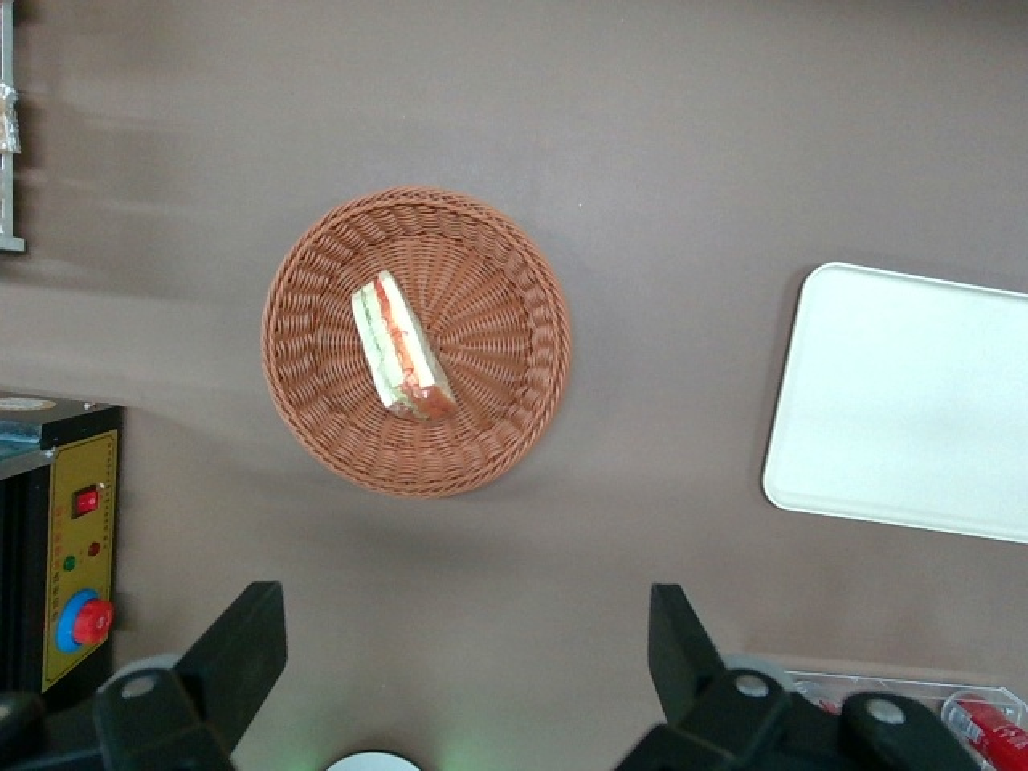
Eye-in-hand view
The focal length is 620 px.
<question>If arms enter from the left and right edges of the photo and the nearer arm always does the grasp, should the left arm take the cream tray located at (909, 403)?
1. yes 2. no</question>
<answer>2</answer>
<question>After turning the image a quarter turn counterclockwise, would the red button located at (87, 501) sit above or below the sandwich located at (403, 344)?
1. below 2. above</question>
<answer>1</answer>
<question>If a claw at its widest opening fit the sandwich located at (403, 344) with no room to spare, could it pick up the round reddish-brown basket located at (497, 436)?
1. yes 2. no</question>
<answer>2</answer>
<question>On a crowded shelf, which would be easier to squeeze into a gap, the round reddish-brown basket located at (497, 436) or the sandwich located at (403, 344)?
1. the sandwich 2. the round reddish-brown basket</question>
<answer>1</answer>
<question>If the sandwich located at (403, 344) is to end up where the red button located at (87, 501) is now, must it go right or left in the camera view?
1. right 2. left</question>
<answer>2</answer>
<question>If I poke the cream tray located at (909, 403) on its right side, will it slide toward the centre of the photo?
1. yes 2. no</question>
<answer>1</answer>
